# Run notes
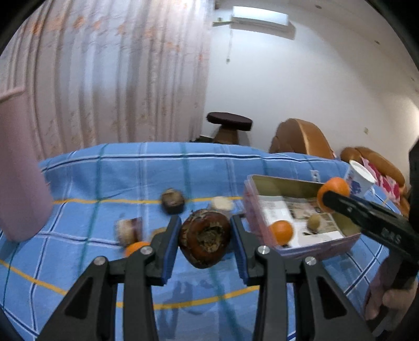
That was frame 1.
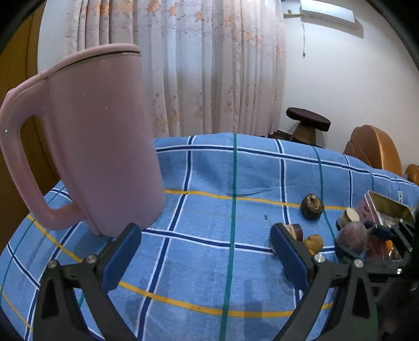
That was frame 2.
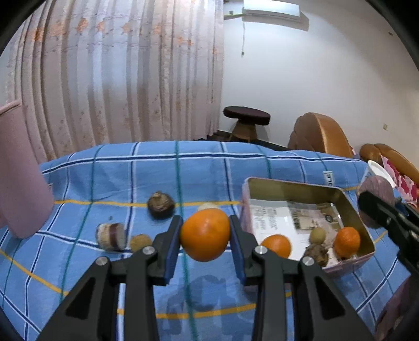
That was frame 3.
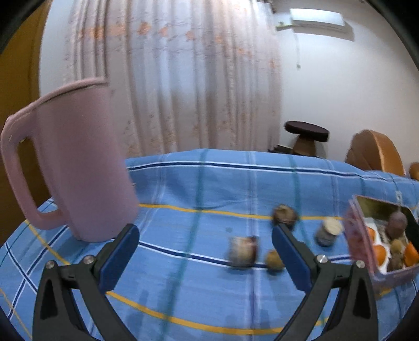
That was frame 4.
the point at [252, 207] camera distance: 22.9 centimetres
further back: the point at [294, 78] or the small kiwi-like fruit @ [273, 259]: the point at [294, 78]
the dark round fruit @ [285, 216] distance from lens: 19.3 centimetres
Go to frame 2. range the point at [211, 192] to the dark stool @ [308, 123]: 190.4 centimetres
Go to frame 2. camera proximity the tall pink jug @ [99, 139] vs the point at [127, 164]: the tall pink jug @ [99, 139]
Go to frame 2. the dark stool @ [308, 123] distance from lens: 153.4 centimetres
